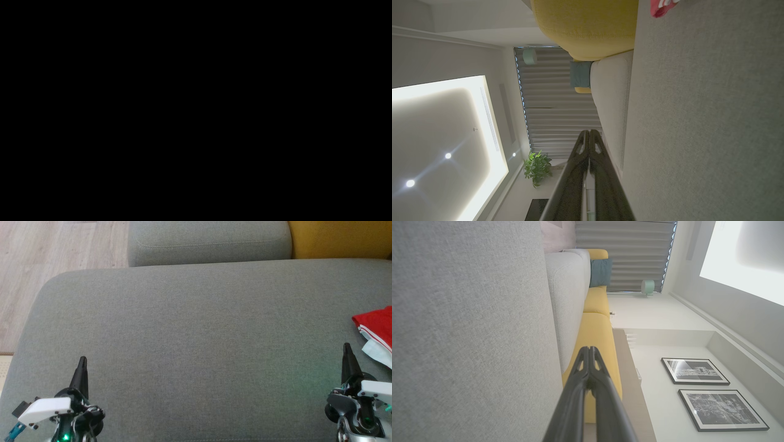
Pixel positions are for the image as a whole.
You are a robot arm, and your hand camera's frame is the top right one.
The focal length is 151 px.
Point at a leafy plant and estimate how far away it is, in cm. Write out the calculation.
Pixel: (537, 167)
Edges: (524, 169), (550, 168)
Span in the image = sqrt((550 - 524)^2 + (169 - 168)^2) = 26 px
Actual span: about 59.8 cm
Distance from the camera = focal length * actual span / span in the image = 151 * 59.8 / 26 = 347.3 cm
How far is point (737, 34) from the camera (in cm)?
11.3
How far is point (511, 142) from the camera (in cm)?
385.4
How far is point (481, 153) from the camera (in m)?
2.922
